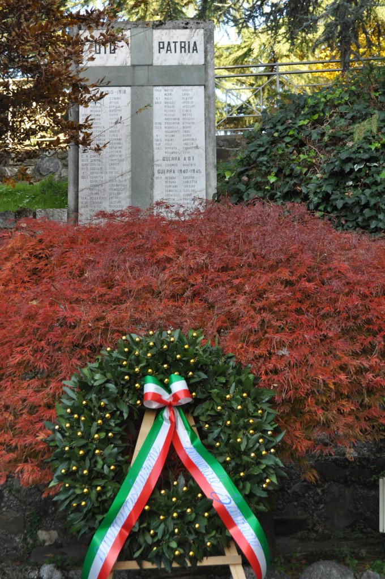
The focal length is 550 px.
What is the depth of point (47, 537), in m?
3.408
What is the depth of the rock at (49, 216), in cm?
603.1
